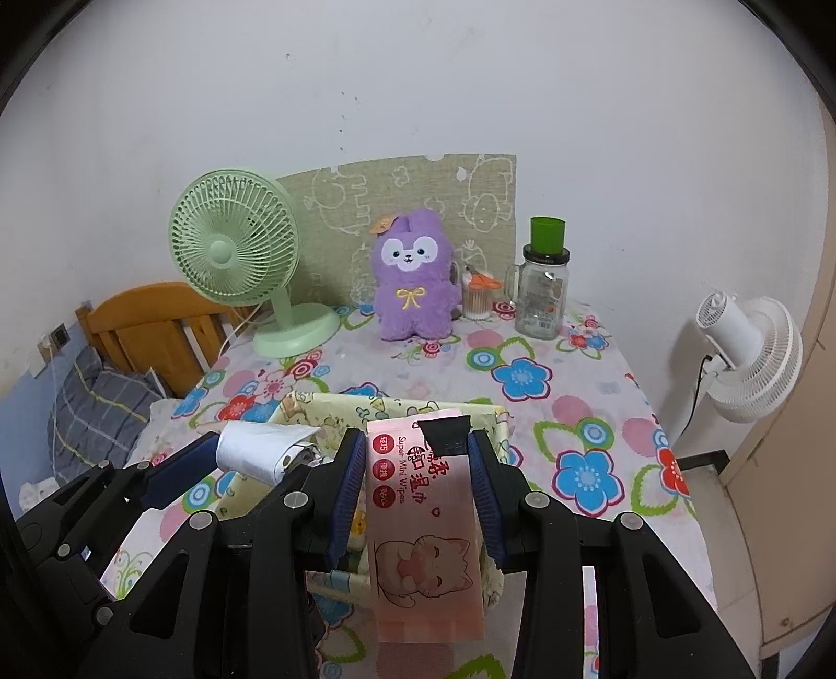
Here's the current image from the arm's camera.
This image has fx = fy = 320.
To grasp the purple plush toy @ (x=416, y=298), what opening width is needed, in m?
Approximately 0.118 m.
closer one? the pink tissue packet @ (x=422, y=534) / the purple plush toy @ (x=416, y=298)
The pink tissue packet.
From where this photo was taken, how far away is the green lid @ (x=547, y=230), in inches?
Approximately 15.5 in.
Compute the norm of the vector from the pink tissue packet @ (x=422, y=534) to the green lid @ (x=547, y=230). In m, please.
Approximately 0.419 m.
